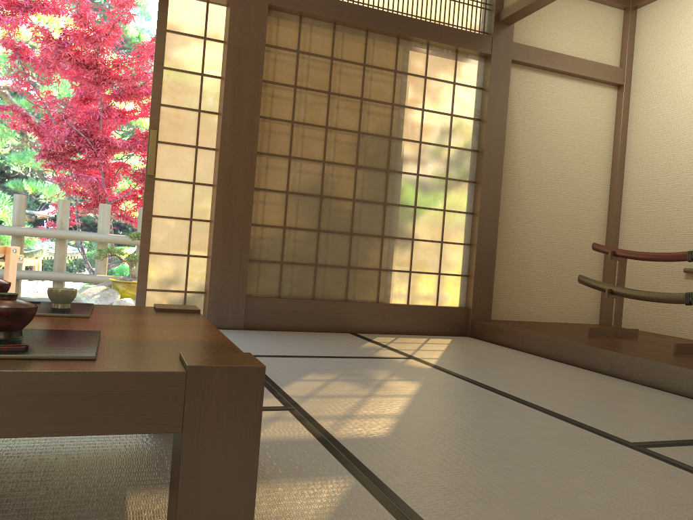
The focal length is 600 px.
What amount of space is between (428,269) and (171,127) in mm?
2160

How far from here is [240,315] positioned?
4076mm

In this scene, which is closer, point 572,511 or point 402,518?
point 402,518

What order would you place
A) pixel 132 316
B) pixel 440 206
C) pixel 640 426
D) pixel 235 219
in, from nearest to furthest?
pixel 132 316
pixel 640 426
pixel 235 219
pixel 440 206

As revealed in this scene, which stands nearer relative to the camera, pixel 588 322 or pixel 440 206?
pixel 440 206

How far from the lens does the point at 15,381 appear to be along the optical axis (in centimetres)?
88

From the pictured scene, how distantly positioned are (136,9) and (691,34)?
828cm

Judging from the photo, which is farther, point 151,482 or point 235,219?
point 235,219

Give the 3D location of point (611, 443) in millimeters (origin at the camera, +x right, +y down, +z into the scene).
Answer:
(872, 605, 1975)

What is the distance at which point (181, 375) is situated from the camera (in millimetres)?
968

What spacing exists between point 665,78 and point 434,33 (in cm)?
198

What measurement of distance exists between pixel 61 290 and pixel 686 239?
14.8ft

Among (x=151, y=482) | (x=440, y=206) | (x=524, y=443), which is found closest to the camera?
(x=151, y=482)

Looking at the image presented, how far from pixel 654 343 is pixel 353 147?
97.3 inches

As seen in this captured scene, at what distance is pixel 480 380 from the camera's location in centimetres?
290

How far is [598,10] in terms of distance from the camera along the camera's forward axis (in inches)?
203

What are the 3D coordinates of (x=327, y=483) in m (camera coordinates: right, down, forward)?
(-0.04, 0.54, 1.44)

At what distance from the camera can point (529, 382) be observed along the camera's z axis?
2943mm

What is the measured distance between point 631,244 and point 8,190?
8.51 m

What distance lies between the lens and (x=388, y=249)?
4.55 metres

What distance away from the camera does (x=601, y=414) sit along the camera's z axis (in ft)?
7.81

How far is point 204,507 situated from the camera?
0.99m

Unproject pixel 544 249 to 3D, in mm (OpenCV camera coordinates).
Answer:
(1663, -88, 5041)
